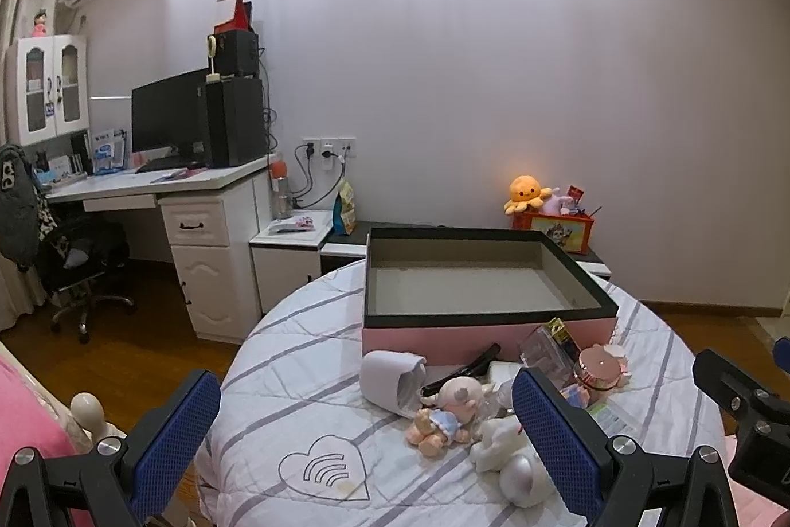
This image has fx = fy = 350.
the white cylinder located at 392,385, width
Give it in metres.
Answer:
0.056 metres.
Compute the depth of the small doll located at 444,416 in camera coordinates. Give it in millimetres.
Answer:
250 millimetres.
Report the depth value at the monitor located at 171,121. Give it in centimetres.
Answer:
143.9 centimetres.
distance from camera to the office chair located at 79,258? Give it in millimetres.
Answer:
1333 millimetres.
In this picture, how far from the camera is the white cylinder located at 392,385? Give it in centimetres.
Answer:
27.3 centimetres.
